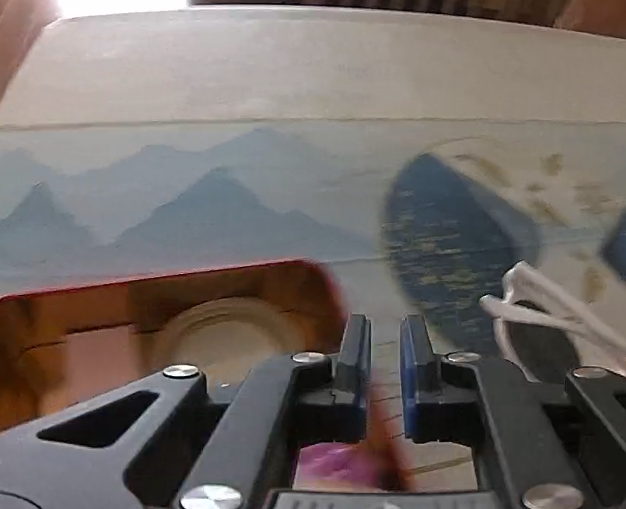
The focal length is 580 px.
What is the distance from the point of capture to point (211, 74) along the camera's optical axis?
49.1 cm

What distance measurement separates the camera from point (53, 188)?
389 mm

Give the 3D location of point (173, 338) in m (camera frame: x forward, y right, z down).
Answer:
(0.294, -0.072, 0.044)

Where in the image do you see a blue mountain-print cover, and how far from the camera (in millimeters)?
[233,184], 414 millimeters

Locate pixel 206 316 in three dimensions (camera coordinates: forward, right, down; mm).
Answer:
(303, -56, 33)

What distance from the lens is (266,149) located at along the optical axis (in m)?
0.442

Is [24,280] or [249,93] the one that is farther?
[249,93]

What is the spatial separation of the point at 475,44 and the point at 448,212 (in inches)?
10.37

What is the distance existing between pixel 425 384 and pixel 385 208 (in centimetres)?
31.6

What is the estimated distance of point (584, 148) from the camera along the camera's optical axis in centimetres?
50.1

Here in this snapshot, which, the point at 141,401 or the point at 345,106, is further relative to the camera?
the point at 345,106

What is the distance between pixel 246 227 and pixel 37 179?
0.161 meters

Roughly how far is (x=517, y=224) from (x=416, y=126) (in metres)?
0.124

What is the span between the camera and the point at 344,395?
108 mm

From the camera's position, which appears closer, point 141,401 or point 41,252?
point 141,401

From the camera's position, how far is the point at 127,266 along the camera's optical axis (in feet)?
1.180

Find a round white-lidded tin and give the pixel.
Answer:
(227, 333)

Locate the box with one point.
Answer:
(0, 356)

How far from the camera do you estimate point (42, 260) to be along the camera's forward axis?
352 mm

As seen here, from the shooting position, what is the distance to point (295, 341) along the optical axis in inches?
11.57
